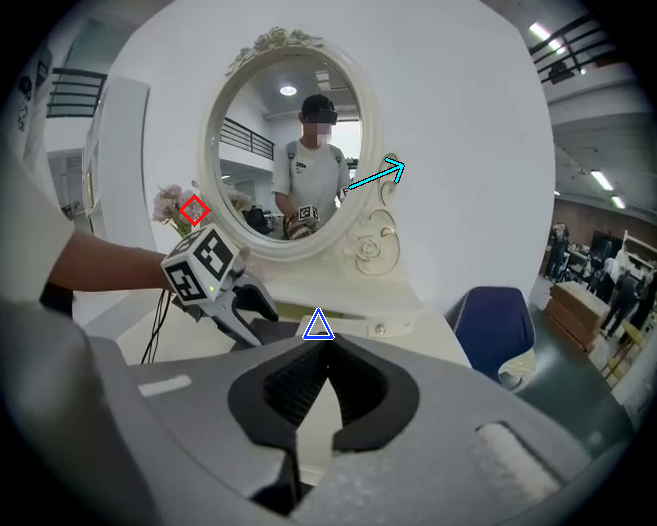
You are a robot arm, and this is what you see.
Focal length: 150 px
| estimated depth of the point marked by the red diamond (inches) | 12.3 |
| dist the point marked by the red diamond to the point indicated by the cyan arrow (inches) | 20.5 |
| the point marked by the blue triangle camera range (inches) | 11.9 |
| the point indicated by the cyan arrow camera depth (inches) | 12.0 |
